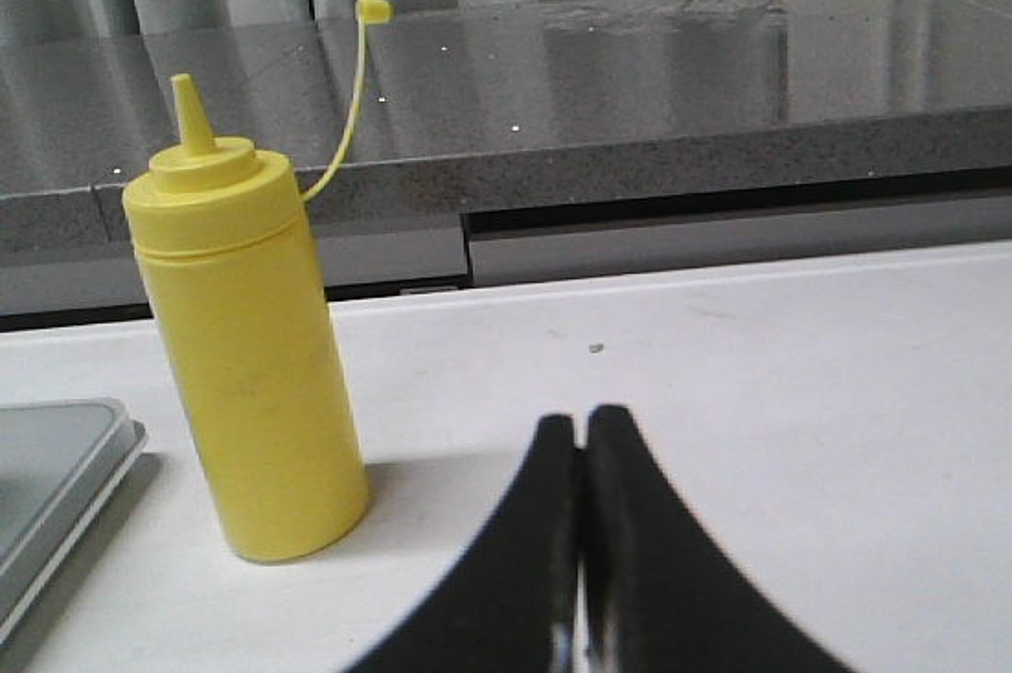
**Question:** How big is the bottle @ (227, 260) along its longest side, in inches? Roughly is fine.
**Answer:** I'd say 8 in.

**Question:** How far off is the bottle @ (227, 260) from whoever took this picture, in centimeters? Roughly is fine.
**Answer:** Approximately 33 cm.

